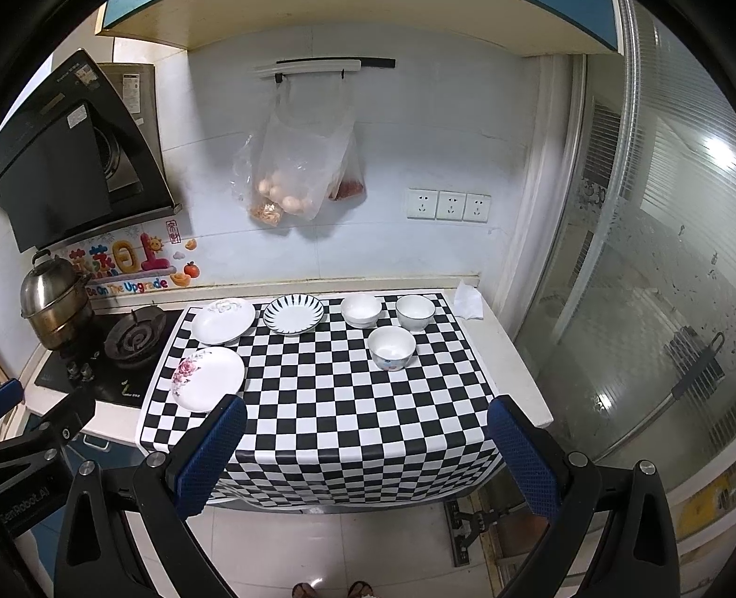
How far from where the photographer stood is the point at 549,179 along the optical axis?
57.4 cm

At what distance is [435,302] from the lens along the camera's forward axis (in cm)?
85.1

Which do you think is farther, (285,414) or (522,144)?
(522,144)

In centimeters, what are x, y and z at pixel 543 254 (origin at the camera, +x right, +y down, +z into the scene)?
(48.2, -13.0, 66.9)

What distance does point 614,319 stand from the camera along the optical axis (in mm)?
452

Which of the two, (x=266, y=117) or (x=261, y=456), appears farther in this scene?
(x=266, y=117)

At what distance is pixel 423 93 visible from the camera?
1.857 ft

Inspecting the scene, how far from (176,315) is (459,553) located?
1.325m

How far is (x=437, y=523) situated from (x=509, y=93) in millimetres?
1524

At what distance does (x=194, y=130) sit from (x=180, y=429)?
2.330ft

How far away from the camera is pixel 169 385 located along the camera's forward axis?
536 mm

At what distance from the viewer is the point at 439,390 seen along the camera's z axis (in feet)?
1.915

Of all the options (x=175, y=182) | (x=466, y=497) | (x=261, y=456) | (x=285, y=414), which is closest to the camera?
(x=261, y=456)

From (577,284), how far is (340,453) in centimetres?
67.0

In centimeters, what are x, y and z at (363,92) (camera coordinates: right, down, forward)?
(-1.3, -50.3, 55.6)

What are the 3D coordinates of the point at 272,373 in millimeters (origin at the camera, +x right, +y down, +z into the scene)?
(-217, 167, 604)

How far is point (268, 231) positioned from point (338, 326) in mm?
328

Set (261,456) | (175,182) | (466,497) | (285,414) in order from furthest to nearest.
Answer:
(466,497) > (175,182) > (285,414) > (261,456)

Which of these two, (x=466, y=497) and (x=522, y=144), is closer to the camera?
(x=522, y=144)

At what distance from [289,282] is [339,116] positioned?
0.494 meters

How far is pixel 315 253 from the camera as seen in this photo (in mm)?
802

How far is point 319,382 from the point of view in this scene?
594 millimetres

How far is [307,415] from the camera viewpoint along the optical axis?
1.716ft
